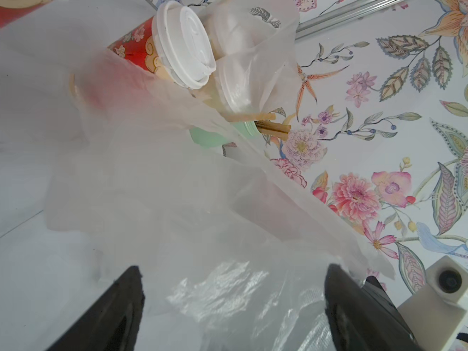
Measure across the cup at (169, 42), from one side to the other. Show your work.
Physical size ≈ 7.7 cm
Edge pixels: (153, 73), (188, 7)
Size in pixels = sqrt((188 - 153)^2 + (73 - 7)^2) = 75 px
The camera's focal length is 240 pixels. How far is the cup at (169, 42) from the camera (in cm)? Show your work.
Depth = focal length * physical size / size in pixels = 240 * 7.7 / 75 = 24.6 cm
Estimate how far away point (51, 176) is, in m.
0.264
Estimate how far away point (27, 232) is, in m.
0.233
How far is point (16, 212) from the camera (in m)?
0.229
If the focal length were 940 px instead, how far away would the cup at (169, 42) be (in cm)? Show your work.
Depth = focal length * physical size / size in pixels = 940 * 7.7 / 75 = 96.5 cm
